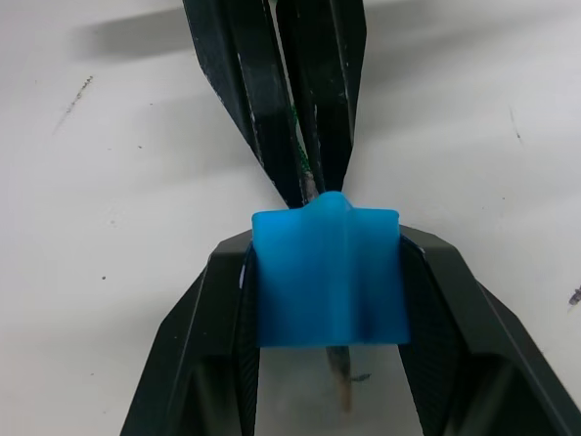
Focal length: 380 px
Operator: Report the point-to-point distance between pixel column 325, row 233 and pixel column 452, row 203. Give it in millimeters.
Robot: 47
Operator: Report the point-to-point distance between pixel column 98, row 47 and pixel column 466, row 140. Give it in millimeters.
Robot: 119
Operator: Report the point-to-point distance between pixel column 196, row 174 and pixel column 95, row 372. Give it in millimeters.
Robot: 57
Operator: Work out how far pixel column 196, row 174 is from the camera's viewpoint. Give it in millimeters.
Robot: 108
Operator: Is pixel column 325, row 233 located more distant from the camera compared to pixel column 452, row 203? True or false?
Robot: False
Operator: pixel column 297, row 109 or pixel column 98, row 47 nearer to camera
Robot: pixel column 297, row 109
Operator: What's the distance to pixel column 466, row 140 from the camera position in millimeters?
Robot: 110
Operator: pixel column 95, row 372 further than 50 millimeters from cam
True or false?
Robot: True
